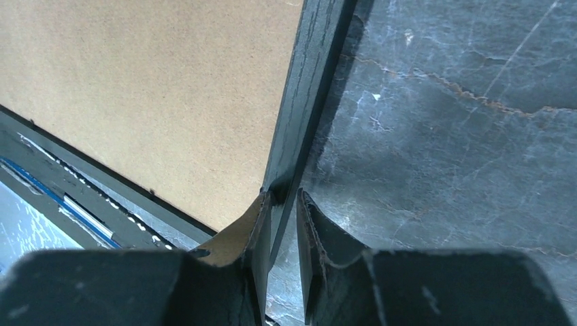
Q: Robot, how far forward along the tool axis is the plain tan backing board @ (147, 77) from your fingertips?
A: 5.5 cm or so.
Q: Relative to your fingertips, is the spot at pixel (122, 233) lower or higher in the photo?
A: In the photo, the spot at pixel (122, 233) appears lower than the fingertips.
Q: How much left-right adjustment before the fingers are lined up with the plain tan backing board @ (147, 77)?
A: About 7.4 cm left.
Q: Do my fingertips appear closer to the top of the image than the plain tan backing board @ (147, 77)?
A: No.
